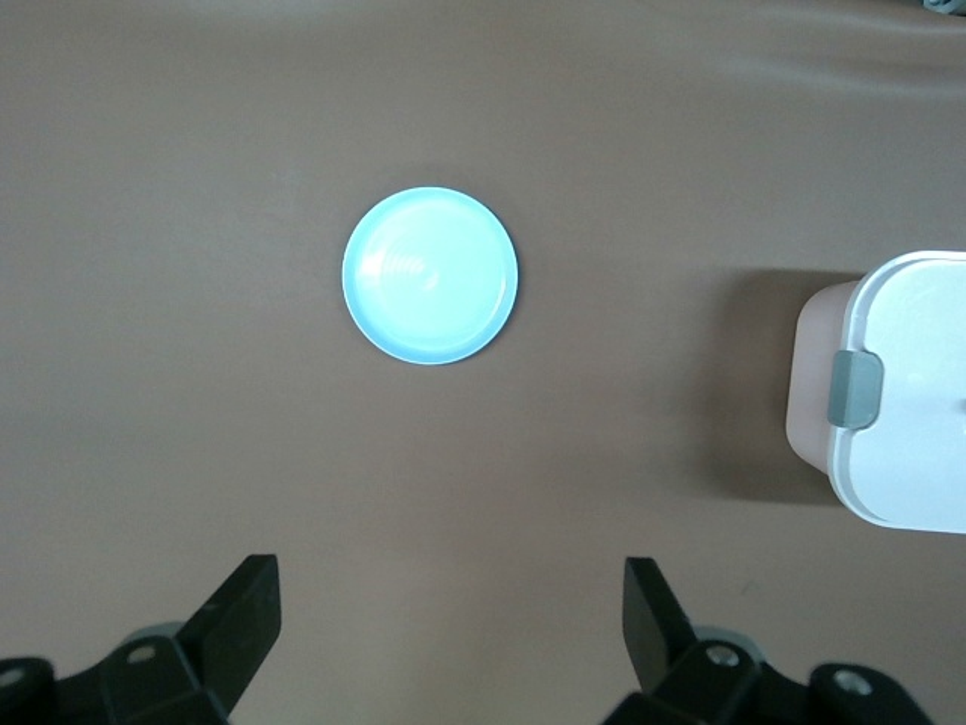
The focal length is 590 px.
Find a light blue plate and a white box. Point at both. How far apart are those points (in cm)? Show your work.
Light blue plate: at (432, 277), depth ≈ 62.6 cm
White box: at (907, 393), depth ≈ 48.7 cm
Difference across the image ≈ 42.9 cm
Depth difference = 62.6 − 48.7 = 13.9 cm
Distance = √(difference across the image² + depth difference²) = √(42.9² + 13.9²) = 45.1 cm
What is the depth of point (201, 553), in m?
0.67
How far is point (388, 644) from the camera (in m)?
0.68
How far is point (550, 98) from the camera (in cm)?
61.4
